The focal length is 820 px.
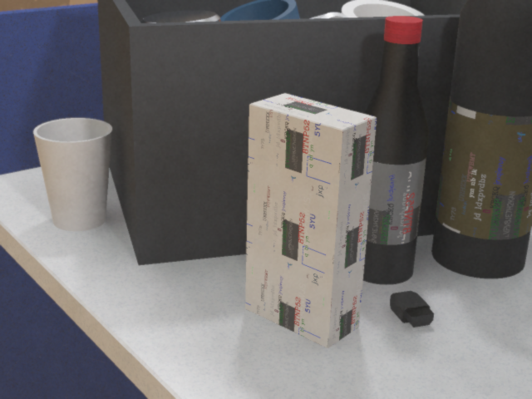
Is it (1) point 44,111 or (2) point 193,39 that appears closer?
(2) point 193,39

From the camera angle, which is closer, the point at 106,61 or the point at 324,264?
the point at 324,264

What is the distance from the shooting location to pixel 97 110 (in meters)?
1.250

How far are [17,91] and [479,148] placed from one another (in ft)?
2.331

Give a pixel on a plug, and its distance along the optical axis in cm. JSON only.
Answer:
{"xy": [411, 308], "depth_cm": 67.4}

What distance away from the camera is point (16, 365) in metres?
1.316

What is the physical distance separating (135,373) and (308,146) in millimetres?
219

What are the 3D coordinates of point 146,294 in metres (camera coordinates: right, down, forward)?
(-0.103, 0.082, 0.710)

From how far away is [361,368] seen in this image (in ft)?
2.027

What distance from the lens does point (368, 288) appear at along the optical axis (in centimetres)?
73.0

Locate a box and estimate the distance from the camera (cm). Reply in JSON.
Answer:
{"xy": [307, 214], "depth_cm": 61.4}

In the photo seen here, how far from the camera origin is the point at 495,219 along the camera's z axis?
729mm

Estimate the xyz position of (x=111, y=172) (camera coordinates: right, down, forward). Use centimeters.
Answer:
(-17.9, -3.1, 95.5)

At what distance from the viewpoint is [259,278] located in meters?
0.669

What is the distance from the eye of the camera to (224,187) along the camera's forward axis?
751 mm

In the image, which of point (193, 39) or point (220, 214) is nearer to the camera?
point (193, 39)

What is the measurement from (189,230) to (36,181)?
265mm

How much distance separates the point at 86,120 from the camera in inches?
32.97

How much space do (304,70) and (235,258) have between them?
188 millimetres
